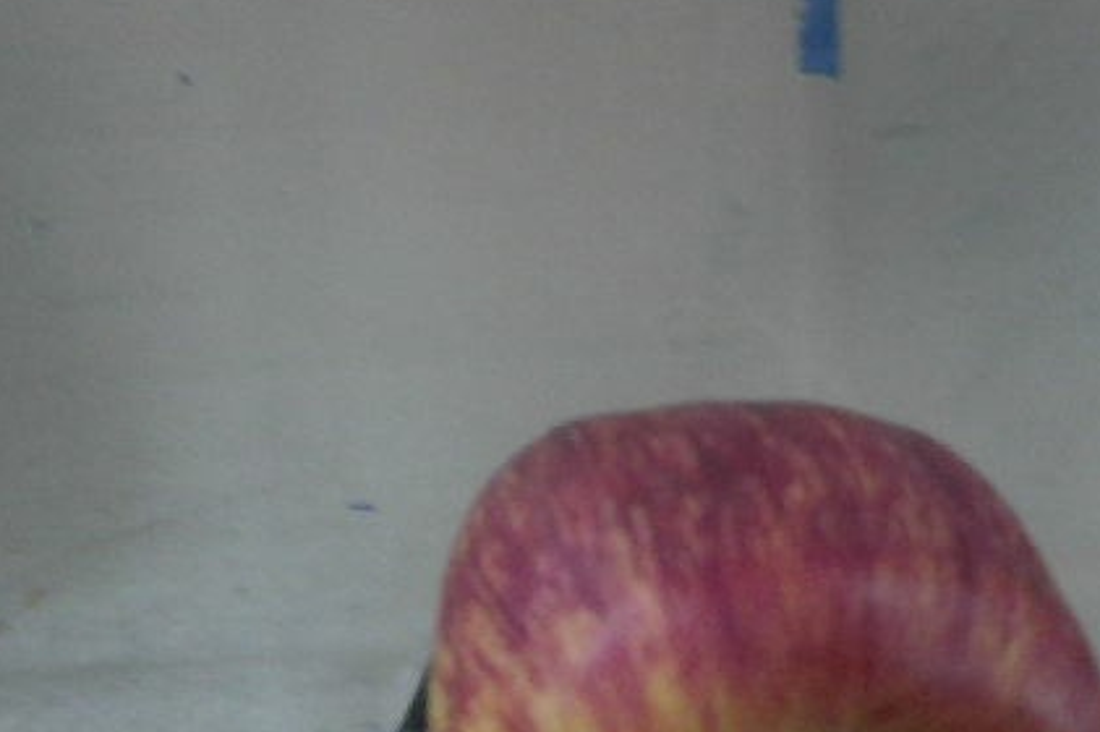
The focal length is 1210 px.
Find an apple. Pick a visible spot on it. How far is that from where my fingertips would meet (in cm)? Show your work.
Where the fingertips would meet: at (714, 678), depth: about 16.0 cm
Apple: at (748, 631), depth: about 10.4 cm
Forward = object depth - fingertip depth = 10.4 - 16.0 = -5.6 cm
Right of the fingertips: about -0.1 cm
Down from the fingertips: about -2.5 cm
Straight-line distance = sqrt(forward^2 + right^2 + down^2) = sqrt((-5.6)^2 + (-0.1)^2 + (-2.5)^2) = 6.1 cm
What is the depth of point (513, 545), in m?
0.117
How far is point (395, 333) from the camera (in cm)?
29.2
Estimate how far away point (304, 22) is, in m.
0.284
